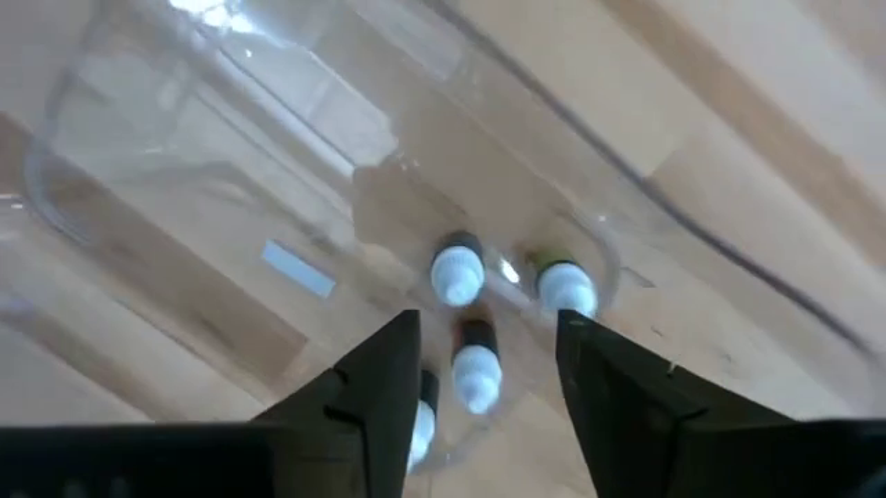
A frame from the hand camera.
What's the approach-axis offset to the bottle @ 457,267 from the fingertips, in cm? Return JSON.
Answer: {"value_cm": 4.2}
